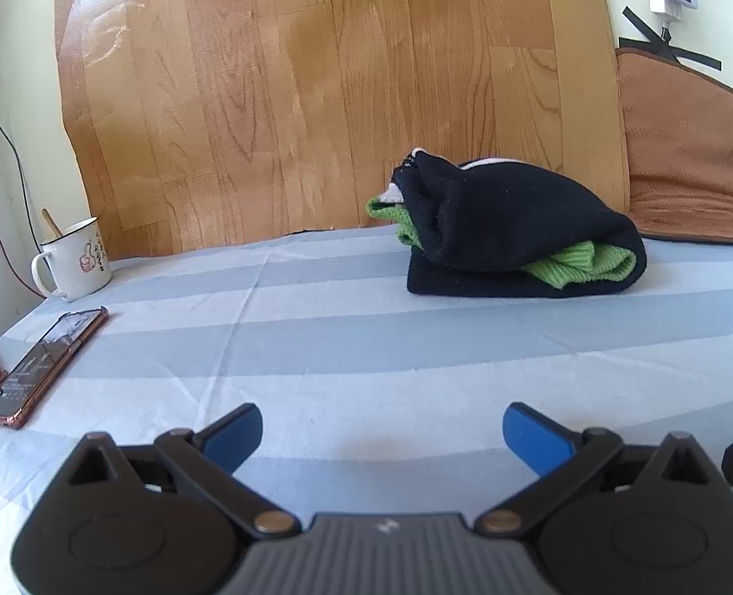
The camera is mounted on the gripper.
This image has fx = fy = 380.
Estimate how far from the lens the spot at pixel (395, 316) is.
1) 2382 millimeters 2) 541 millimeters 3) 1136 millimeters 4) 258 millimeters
4)
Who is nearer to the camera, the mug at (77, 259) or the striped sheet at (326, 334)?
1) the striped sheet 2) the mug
1)
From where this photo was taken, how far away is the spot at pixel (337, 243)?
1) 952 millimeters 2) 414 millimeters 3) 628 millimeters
2)
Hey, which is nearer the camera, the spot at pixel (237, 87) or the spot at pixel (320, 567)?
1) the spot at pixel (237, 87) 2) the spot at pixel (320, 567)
2)
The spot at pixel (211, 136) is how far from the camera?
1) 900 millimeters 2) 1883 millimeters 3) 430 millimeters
3)
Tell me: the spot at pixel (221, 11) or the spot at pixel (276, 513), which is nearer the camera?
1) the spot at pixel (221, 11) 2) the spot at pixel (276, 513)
2)
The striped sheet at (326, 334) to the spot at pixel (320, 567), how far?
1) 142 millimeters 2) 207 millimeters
2)
